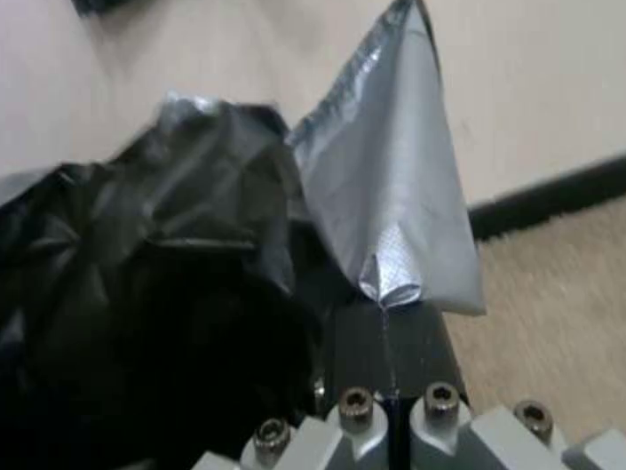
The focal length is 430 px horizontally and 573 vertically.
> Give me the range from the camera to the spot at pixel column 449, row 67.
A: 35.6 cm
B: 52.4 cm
B
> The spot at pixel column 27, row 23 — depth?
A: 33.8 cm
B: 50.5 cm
B
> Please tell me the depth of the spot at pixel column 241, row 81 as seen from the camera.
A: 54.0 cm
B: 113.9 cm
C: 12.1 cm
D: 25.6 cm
A
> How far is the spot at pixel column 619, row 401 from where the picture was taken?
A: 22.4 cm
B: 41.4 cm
B
